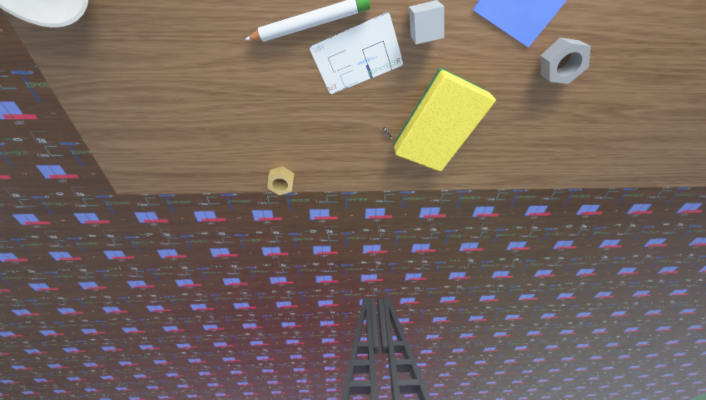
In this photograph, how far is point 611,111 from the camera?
1.282ft

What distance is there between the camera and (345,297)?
2.124 m

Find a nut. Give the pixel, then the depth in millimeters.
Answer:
[280, 186], 436 millimeters

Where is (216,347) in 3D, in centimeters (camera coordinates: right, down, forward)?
(-108.3, 116.2, 251.4)

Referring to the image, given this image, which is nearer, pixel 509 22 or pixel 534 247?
pixel 509 22

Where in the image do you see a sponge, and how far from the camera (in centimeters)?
[442, 120], 36.1 centimeters

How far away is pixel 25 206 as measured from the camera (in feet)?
4.841

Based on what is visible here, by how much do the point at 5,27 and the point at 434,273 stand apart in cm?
212.7

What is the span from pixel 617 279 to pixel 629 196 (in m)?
0.838

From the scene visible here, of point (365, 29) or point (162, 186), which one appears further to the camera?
point (162, 186)

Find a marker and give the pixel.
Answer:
(310, 19)

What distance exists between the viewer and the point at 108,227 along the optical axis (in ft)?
5.213

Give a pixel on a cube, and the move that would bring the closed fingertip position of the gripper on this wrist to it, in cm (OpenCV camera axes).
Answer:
(427, 22), offset (6.0, -20.0, 17.4)

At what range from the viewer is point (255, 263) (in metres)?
1.837

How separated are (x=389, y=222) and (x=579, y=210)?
0.997 meters

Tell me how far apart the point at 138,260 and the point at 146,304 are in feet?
1.566

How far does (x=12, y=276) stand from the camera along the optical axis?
1.811 meters

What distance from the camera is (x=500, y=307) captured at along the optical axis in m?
2.309

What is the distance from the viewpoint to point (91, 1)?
29.1 centimetres

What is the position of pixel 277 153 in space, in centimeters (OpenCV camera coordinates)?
(-9.7, -5.9, 40.9)

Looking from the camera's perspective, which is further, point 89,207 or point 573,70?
point 89,207

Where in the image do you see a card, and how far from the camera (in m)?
[358,53], 0.331 m
